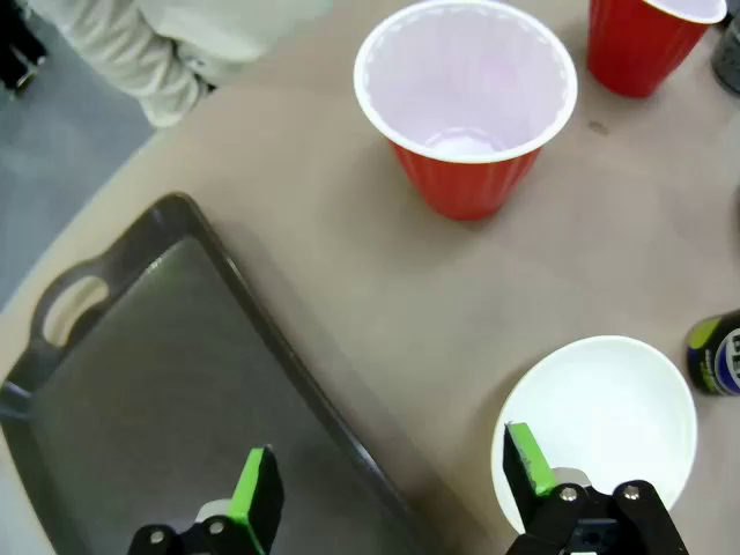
### Work out how far the point at (185, 254) is from the camera's viewpoint. (in centimeters) Number only.
28.0

### Could you figure out which of the point at (187, 207) and the point at (312, 42) is farther away?
point at (312, 42)

### I'd like the distance from the camera to the point at (282, 456). (in centimeters) Number only.
23.7

### Give the depth of the point at (44, 369) relative to the camera. (in centimeters) Number only.
27.8

### Which has the larger distance to the camera, the point at (96, 234) or the point at (251, 328)?
point at (96, 234)

